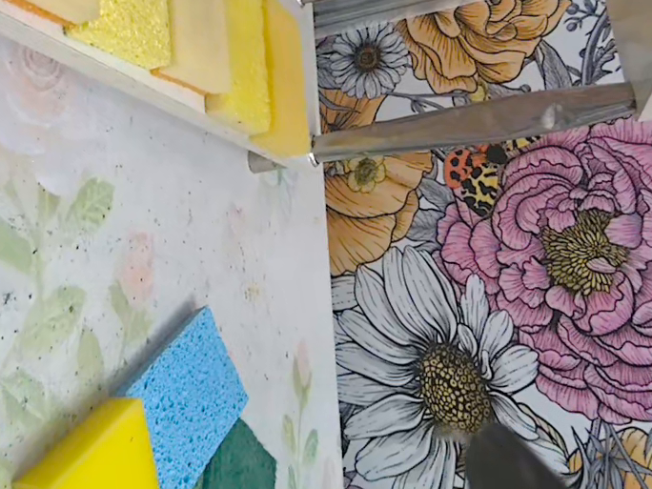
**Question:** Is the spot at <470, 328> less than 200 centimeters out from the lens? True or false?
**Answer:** True.

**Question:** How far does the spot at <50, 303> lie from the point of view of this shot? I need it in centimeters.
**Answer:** 35.2 centimeters.

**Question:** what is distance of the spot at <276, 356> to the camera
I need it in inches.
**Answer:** 26.3 inches.

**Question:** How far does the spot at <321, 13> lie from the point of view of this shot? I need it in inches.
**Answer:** 39.6 inches.

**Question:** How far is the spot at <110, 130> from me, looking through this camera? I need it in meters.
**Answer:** 0.414 meters.

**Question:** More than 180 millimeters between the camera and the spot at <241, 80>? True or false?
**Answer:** True.

